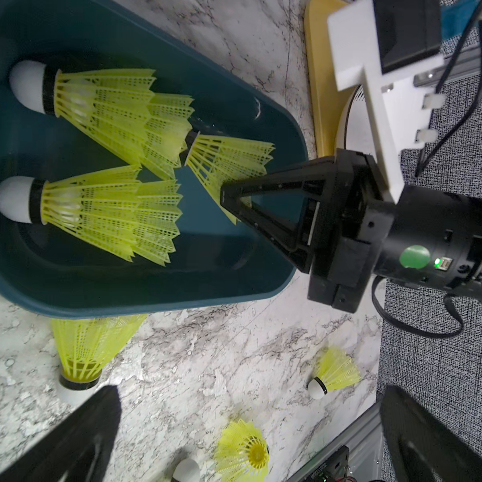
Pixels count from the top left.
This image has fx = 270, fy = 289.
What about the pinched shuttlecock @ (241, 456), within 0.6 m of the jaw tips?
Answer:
Yes.
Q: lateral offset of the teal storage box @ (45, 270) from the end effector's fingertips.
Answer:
0.132 m to the left.
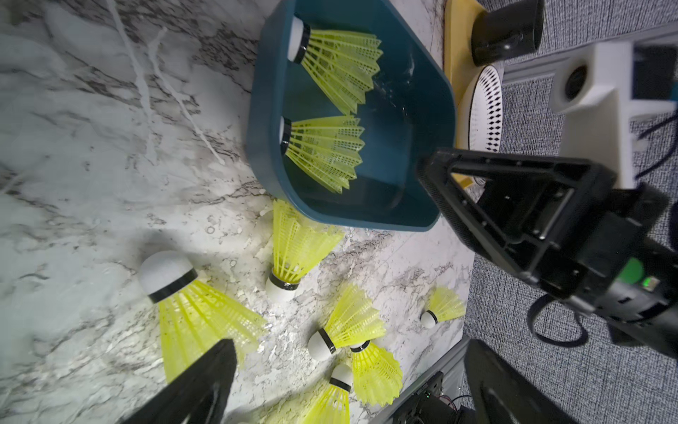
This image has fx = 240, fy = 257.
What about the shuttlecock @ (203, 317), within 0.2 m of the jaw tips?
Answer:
Yes.
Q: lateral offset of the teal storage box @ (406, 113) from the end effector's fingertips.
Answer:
0.081 m to the right.
